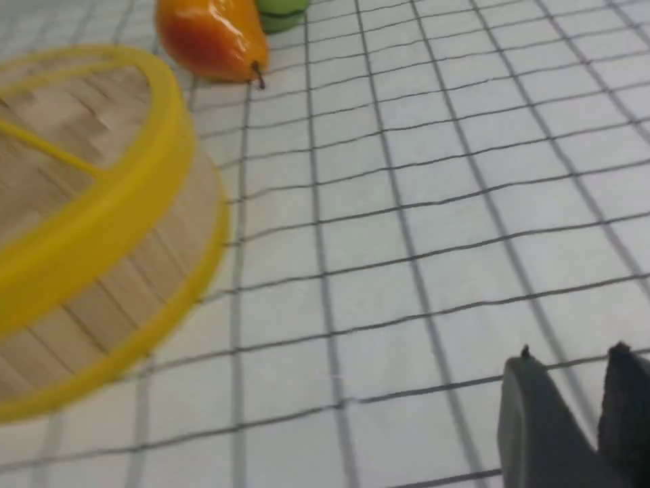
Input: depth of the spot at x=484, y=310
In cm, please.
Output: approx. 27.9 cm
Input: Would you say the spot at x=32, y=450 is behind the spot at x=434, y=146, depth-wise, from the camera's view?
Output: no
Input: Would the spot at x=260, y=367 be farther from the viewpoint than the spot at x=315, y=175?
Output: no
